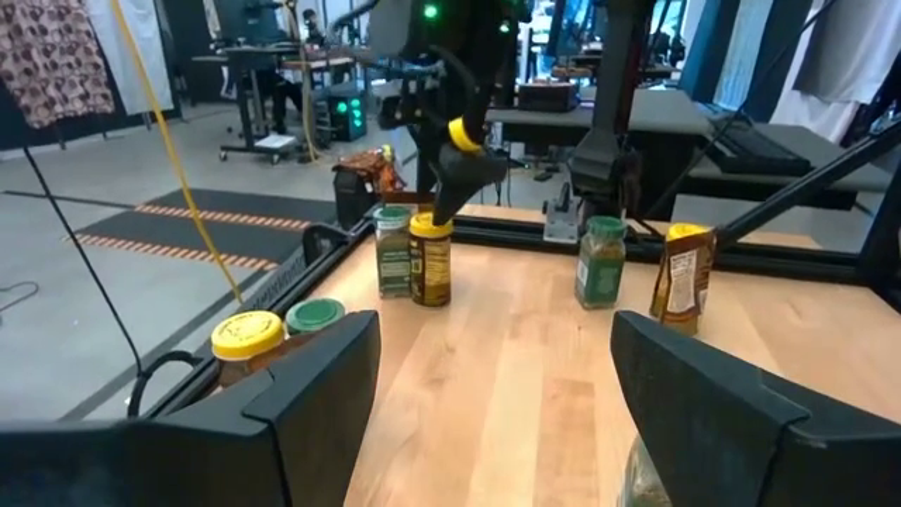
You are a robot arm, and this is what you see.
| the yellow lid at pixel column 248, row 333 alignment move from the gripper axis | Left: 159 millimeters, down: 106 millimeters |
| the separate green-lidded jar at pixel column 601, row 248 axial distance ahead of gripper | 397 millimeters |
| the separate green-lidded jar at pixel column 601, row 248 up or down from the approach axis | Down |
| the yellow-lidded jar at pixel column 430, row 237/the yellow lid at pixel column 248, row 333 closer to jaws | The yellow lid |
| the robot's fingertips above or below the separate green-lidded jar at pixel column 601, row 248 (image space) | Below |
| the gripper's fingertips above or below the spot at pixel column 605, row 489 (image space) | Above |
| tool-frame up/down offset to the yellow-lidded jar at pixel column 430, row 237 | Down: 99 millimeters |
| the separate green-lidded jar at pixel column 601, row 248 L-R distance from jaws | Right: 157 millimeters |
